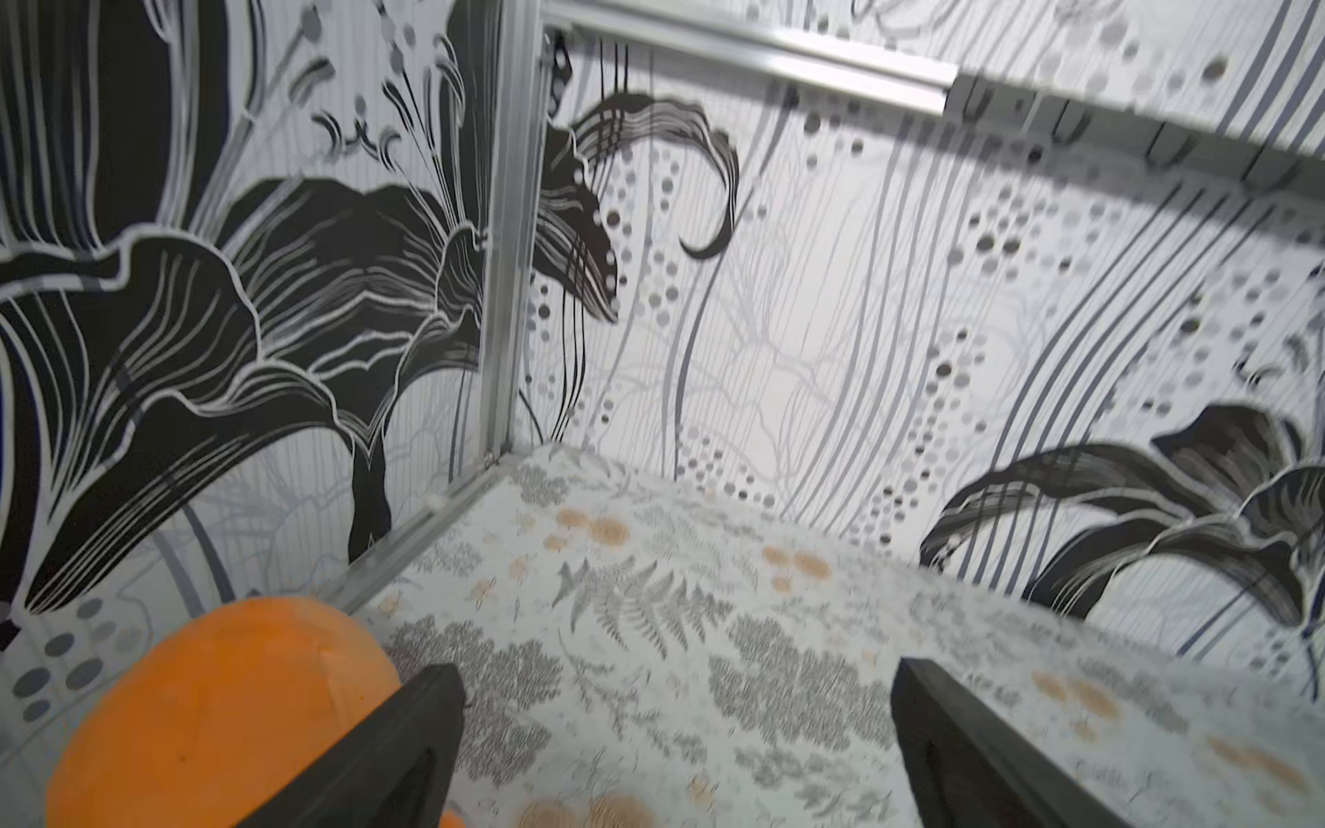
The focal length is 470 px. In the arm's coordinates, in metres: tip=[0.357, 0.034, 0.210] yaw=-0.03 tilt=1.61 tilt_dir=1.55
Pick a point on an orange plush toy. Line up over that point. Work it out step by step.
Orange plush toy: pixel (250, 691)
Spot straight below the gripper: below the image
Offset right in the image ≈ -0.142 m
Offset up in the image ≈ 0.062 m
Image right, in the arm's axes = (cos(yaw), sin(yaw)) = (cos(-0.03), sin(-0.03)) = (1.000, -0.030)
Image up, in the arm's axes = (-sin(yaw), cos(yaw)) = (0.030, 1.000)
Move = offset right × image right + offset up × image up = -0.142 × (1.000, -0.030) + 0.062 × (0.030, 1.000) = (-0.140, 0.066) m
New position = tip + move = (0.357, 0.034) + (-0.140, 0.066) = (0.217, 0.100) m
Length of the move = √((-0.140)² + 0.066²) = 0.155 m
Already lined up (within 0.02 m)? 0.155 ≥ 0.02, so no
